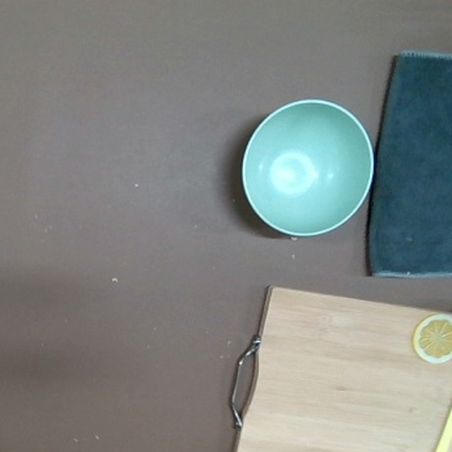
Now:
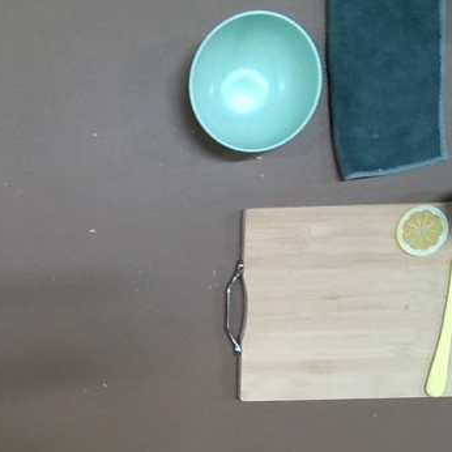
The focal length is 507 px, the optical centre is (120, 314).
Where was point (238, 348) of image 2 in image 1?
[239, 422]
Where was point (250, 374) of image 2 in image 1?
[246, 450]
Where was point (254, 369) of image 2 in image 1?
[251, 446]
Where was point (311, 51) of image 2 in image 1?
[367, 150]
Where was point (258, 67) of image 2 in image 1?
[310, 153]
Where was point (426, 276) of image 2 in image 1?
[434, 383]
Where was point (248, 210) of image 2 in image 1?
[274, 288]
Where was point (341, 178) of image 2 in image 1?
[369, 273]
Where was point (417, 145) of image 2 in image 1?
[446, 256]
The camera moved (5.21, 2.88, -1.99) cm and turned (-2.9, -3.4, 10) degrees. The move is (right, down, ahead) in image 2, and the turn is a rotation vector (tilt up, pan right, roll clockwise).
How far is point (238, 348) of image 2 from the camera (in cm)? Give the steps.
Match in image 1: (239, 422)
Lens distortion: small
Corrected for the turn = (239, 422) rotated by (2.9, 3.4, -10) degrees = (285, 372)
Shift in x = 285 − 238 = 47 px
Pixels from centre = 285 − 120 = 165 px
Depth = (focal length × move right − pixels from centre × move ahead) ÷ shift = (507 × 5.21 − 165 × (-1.99)) ÷ 47 = (2641.47 − (-328.35)) ÷ 47 = 2969.82 ÷ 47 = 63.2 cm
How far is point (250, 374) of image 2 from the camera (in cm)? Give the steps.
Match in image 1: (246, 450)
Lens distortion: small
Corrected for the turn = (246, 450) rotated by (2.9, 3.4, -10) degrees = (297, 399)
Shift in x = 297 − 250 = 47 px
Pixels from centre = 297 − 120 = 177 px
Depth = (focal length × move right − pixels from centre × move ahead) ÷ shift = (507 × 5.21 − 177 × (-1.99)) ÷ 47 = (2641.47 − (-352.23)) ÷ 47 = 2993.7 ÷ 47 = 63.7 cm
